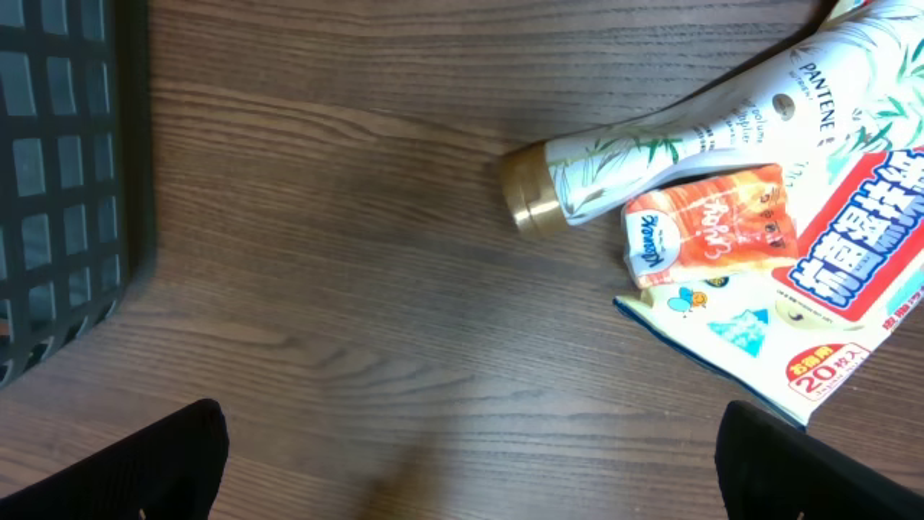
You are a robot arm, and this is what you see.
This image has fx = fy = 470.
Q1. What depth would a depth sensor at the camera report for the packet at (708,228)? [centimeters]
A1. about 23.4 centimeters

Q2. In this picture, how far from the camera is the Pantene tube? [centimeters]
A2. about 20.2 centimeters

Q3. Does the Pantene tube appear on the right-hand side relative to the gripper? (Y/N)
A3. Y

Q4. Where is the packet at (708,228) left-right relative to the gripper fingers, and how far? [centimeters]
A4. right by 12.3 centimeters

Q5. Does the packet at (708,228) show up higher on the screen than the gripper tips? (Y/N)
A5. Y

